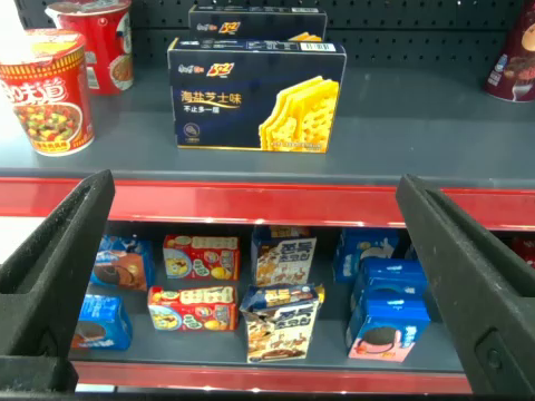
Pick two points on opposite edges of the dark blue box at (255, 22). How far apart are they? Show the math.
True span ≈ 15.7 cm
Edge pixels: (188, 21), (325, 24)
Span in pixels = √((325 - 188)² + (24 - 21)²) = 137 px
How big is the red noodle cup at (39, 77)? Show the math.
True span ≈ 11.6 cm
Edge pixels: (35, 30), (47, 154)
Span in pixels = √((47 - 35)² + (154 - 30)²) = 125 px
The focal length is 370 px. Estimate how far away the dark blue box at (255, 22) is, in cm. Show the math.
Depth = focal length · true span / span in pixels = 370 · 15.7 / 137 = 42.4 cm
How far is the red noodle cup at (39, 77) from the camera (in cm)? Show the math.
Depth = focal length · true span / span in pixels = 370 · 11.6 / 125 = 34.3 cm
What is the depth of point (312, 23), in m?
0.423
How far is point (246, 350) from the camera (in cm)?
64.4
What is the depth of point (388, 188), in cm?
35.2
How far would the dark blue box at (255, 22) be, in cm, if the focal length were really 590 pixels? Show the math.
Depth = focal length · true span / span in pixels = 590 · 15.7 / 137 = 67.6 cm
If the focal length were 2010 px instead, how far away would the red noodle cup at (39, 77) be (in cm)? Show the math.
Depth = focal length · true span / span in pixels = 2010 · 11.6 / 125 = 186.5 cm
